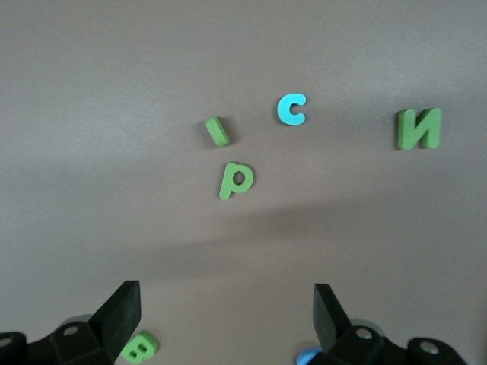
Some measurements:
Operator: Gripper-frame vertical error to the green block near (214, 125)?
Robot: About 10.3 centimetres up.
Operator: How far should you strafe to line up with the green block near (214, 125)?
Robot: Just about 1.4 centimetres to the left.
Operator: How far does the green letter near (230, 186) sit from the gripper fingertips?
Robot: The fingertips are 10.8 centimetres from the green letter near (230, 186).
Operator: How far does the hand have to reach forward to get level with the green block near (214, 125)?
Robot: Approx. 7.3 centimetres.
